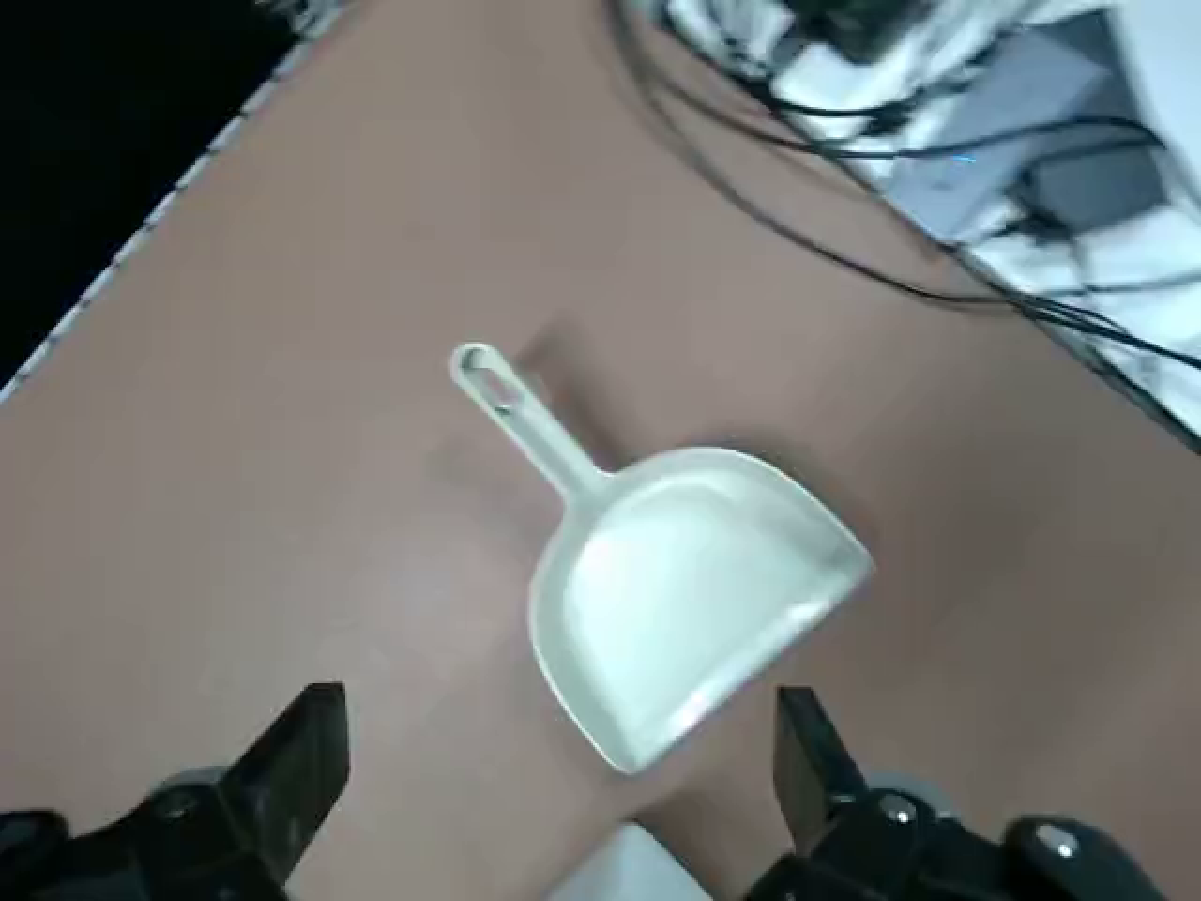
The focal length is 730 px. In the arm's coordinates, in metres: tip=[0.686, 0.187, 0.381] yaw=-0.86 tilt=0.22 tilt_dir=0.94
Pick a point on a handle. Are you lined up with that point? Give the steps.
Handle: at (481, 370)
Spot straight below the gripper: (627, 573)
Gap right in the image ≈ -0.102 m
Gap up in the image ≈ 0.145 m
Image right, in the arm's axes = (cos(yaw), sin(yaw)) = (cos(-0.86), sin(-0.86)) = (0.652, -0.758)
Image up, in the arm's axes = (-sin(yaw), cos(yaw)) = (0.758, 0.652)
Move = gap right × image right + gap up × image up = -0.102 × (0.652, -0.758) + 0.145 × (0.758, 0.652) = (0.043, 0.172) m
New position = tip + move = (0.686, 0.187) + (0.043, 0.172) = (0.729, 0.359) m
Distance to move = √(0.043² + 0.172²) = 0.177 m
Lined up (within 0.02 m)? 0.177 ≥ 0.02, so no
